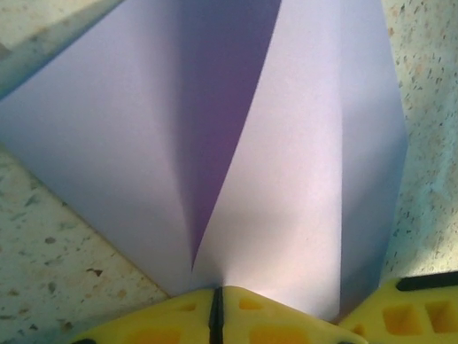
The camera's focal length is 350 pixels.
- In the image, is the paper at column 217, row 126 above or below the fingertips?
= above
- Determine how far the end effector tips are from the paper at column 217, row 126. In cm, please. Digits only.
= 4.8
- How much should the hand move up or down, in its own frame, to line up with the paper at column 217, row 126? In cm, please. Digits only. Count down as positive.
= -4.8
